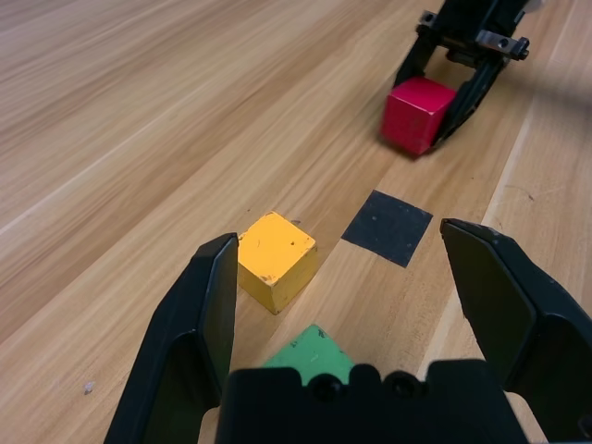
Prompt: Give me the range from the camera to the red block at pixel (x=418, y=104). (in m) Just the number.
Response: 0.273

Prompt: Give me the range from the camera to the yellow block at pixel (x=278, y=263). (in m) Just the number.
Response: 0.206

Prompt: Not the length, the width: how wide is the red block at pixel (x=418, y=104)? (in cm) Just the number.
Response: 4.4

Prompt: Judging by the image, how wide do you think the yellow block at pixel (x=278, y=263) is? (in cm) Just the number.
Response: 5.0

